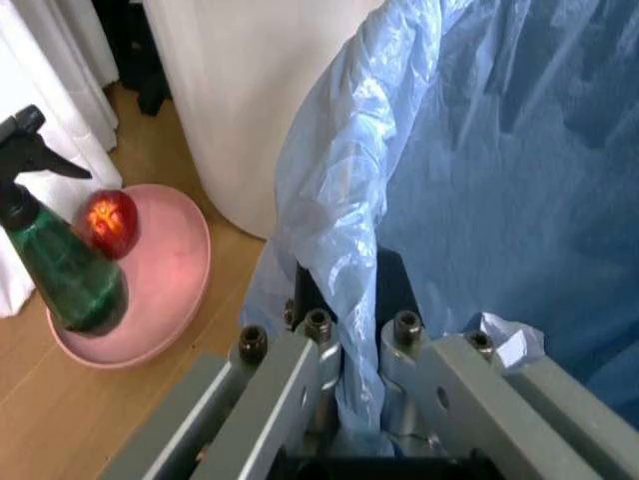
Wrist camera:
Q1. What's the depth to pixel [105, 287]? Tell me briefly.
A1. In this image, the depth of pixel [105, 287] is roughly 0.390 meters.

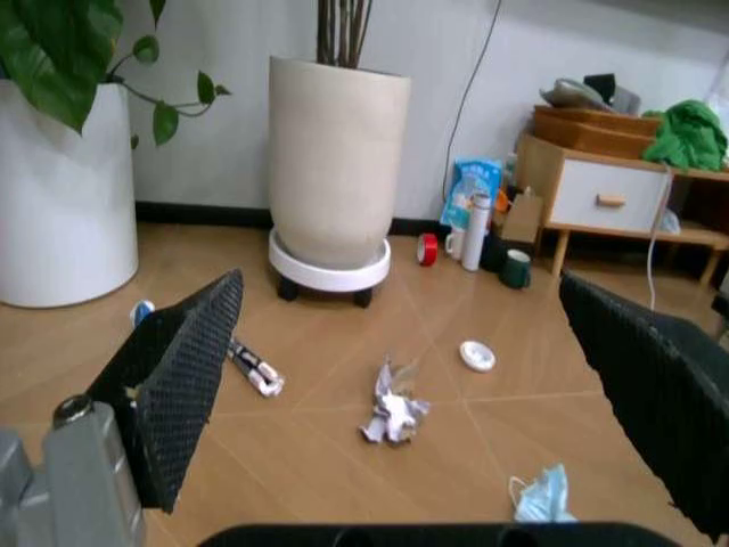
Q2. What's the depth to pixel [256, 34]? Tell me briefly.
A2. In this image, the depth of pixel [256, 34] is roughly 1.287 meters.

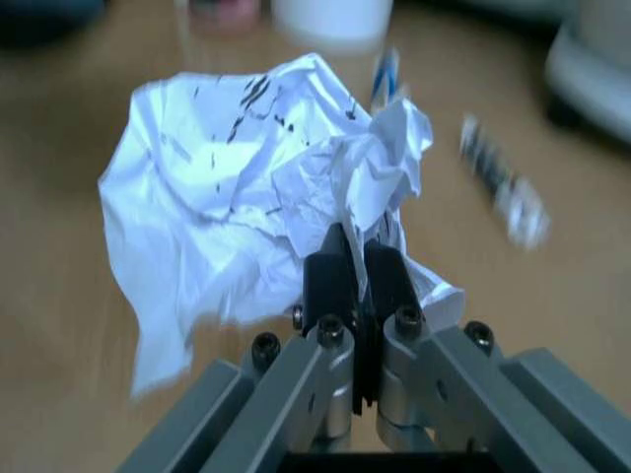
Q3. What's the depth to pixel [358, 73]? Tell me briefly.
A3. In this image, the depth of pixel [358, 73] is roughly 0.786 meters.

